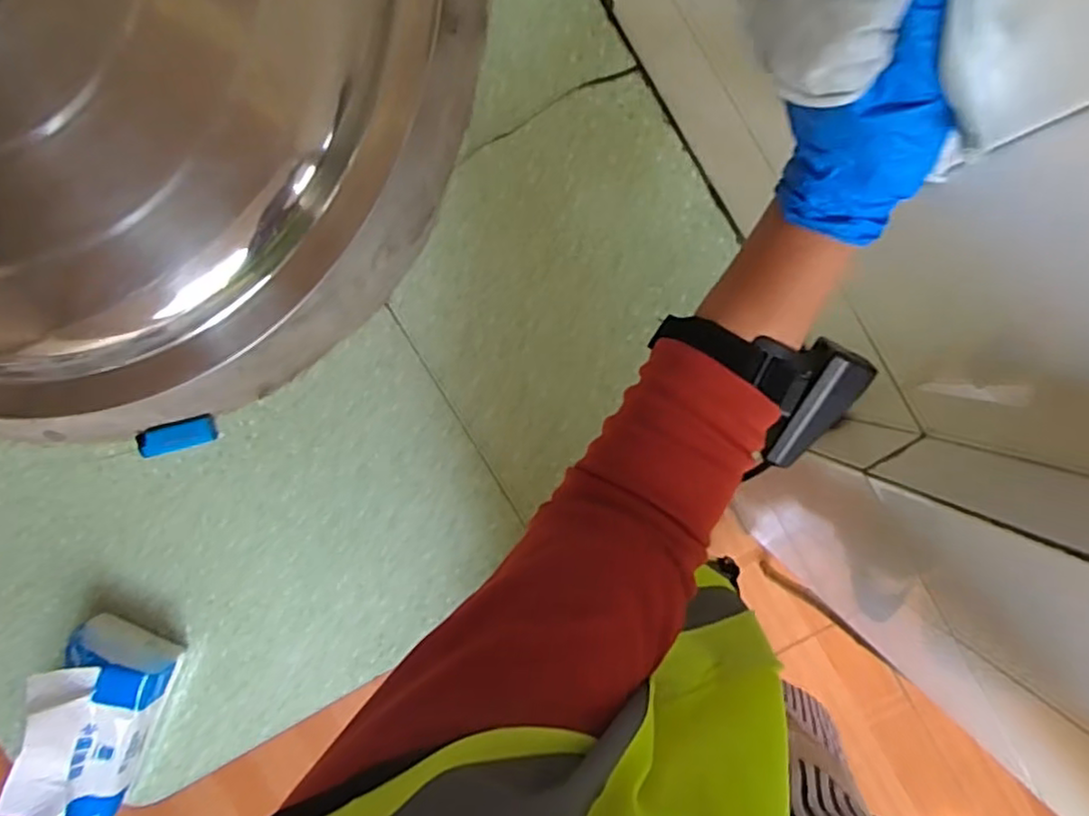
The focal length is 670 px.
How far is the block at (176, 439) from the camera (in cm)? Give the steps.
Endpoints: (137, 446), (217, 426)
Physical span: about 7.8 cm
Span in pixels = sqrt((217 - 137)^2 + (446 - 426)^2) = 82 px
Depth = focal length * physical span / span in pixels = 670 * 7.8 / 82 = 63.7 cm
